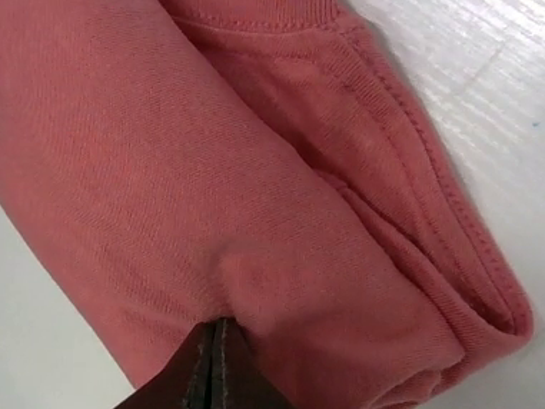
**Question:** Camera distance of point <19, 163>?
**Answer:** 175 mm

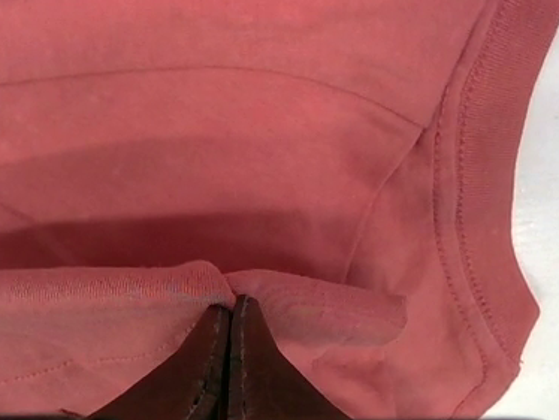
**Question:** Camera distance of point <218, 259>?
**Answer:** 205 mm

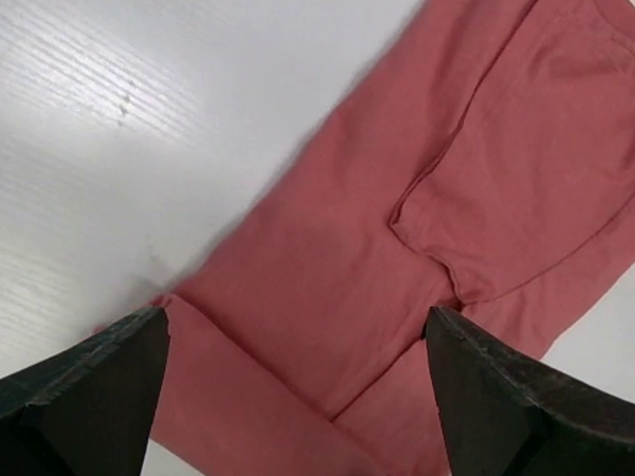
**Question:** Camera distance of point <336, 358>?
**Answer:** 377 mm

